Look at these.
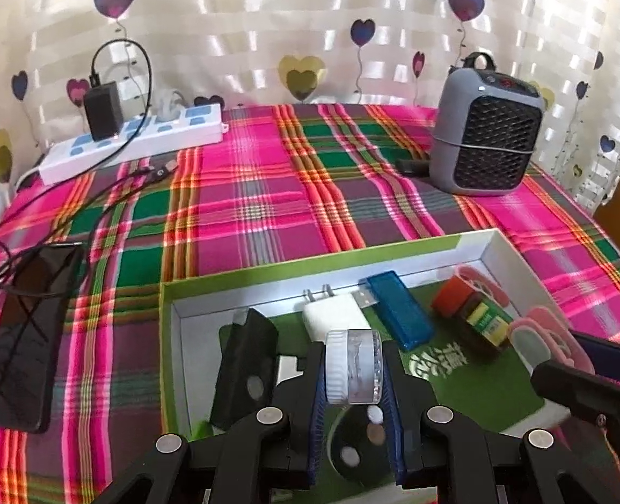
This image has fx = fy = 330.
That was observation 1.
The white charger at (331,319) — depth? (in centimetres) It's roughly 18.2 cm from the lens.
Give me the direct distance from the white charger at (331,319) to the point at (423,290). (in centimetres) Around 8.0 cm, point to point.
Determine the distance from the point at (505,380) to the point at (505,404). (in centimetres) Straight line: 1.7 cm.
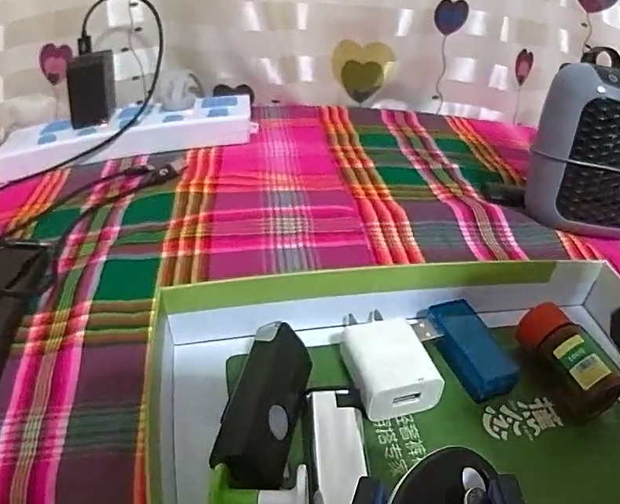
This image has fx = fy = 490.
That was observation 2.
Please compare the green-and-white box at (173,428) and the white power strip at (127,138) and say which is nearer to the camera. The closer one is the green-and-white box.
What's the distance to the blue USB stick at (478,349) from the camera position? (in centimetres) Roughly 20.5 cm.
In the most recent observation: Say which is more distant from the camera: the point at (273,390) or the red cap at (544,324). The red cap at (544,324) is more distant.
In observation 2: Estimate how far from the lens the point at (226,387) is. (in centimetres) About 20.4 cm from the camera.
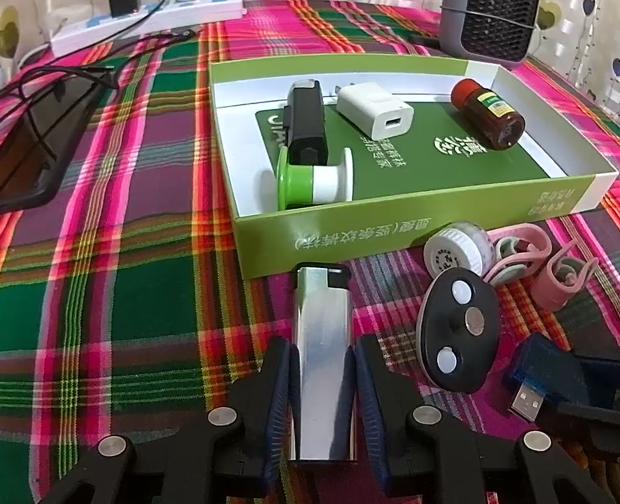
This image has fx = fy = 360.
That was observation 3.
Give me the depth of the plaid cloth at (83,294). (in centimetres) The plaid cloth at (83,294) sits about 13.7 cm away.
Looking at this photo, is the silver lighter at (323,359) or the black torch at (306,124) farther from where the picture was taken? Looks like the black torch.
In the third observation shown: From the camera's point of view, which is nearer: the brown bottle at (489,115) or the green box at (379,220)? The nearer one is the green box.
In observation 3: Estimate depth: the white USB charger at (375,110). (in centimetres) Depth: 20.1 cm.
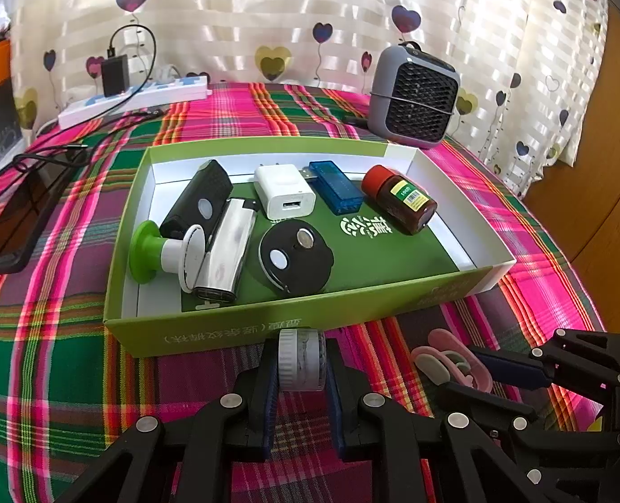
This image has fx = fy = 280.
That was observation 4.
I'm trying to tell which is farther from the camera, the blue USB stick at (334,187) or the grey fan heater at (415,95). The grey fan heater, I'd say.
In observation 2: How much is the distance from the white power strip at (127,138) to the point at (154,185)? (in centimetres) Roughly 8.3 cm in a straight line.
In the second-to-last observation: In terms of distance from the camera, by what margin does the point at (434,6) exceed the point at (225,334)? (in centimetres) The gap is 37.3 cm.
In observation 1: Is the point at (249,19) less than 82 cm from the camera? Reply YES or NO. YES
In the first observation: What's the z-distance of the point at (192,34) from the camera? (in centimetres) 34.9 cm from the camera.
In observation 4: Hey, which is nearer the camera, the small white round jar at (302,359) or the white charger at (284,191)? The small white round jar is the nearer one.
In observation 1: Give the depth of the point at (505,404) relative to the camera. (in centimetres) 16.1 cm or so.
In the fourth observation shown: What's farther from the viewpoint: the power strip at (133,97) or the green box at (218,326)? The power strip is the farther one.
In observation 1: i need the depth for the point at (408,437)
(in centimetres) Around 6.7 cm.
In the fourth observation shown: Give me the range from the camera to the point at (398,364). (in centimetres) I'd estimate 13.0 cm.
